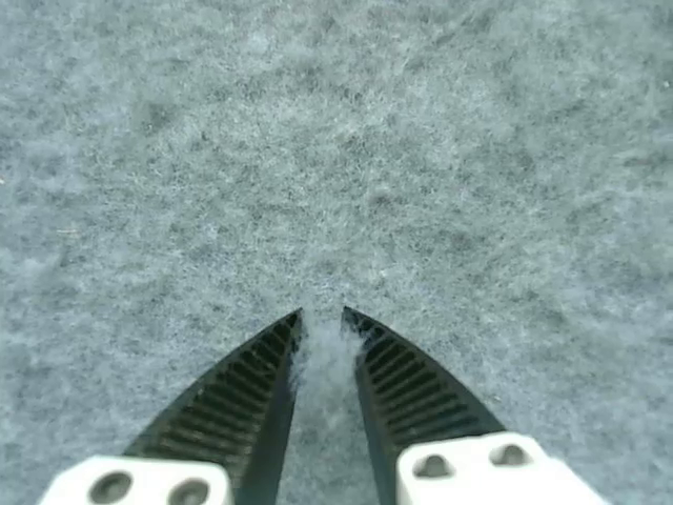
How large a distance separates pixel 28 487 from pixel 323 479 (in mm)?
83

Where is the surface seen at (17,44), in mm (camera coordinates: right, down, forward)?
(-97, -63, 144)

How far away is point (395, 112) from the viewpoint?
0.139m

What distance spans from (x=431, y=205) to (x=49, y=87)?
0.391 feet

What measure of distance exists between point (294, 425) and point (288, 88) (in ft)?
0.318

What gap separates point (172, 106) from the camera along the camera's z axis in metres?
0.141

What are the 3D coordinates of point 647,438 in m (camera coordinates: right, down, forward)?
(0.085, 0.051, 0.130)

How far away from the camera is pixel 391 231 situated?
13.6 cm

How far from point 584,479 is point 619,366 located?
32 mm

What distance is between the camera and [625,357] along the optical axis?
5.18 inches

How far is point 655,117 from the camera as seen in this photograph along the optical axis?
0.448 ft

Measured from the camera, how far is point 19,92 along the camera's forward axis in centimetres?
14.3

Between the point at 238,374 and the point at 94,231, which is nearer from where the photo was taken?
the point at 238,374

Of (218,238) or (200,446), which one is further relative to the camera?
(218,238)

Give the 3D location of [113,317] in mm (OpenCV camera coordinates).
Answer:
(-64, 19, 137)

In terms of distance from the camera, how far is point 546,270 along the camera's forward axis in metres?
0.134

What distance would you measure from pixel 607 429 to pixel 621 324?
0.095ft

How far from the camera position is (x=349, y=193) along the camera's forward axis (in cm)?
13.8

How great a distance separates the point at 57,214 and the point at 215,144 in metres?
0.050

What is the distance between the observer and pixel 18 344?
0.137 metres

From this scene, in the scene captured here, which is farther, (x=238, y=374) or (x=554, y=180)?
(x=554, y=180)
